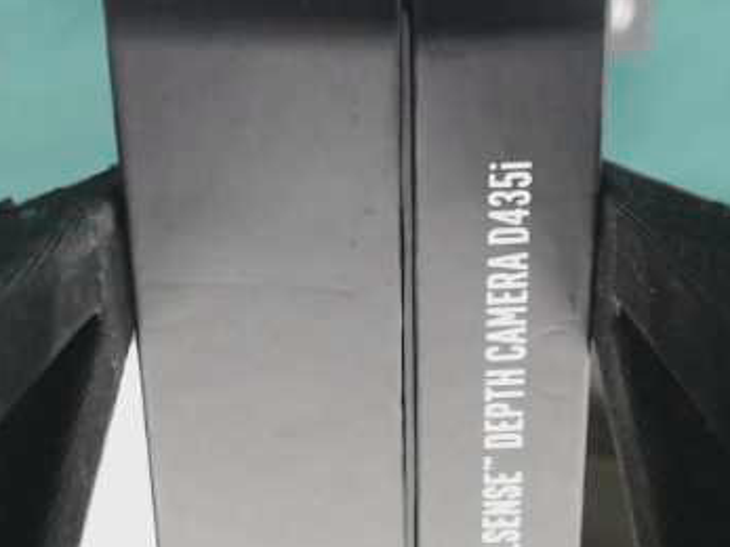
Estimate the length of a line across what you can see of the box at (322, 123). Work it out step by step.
Physical span ~ 5.3 cm
Edge pixels: (118, 123), (600, 123)
Span in pixels = 600 - 118 = 482 px
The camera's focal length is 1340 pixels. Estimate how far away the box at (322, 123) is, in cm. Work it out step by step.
Depth = focal length * physical span / span in pixels = 1340 * 5.3 / 482 = 14.7 cm
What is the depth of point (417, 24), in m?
0.144
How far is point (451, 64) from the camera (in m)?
0.145
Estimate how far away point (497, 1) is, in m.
0.143
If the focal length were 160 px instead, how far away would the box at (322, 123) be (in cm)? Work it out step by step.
Depth = focal length * physical span / span in pixels = 160 * 5.3 / 482 = 1.8 cm
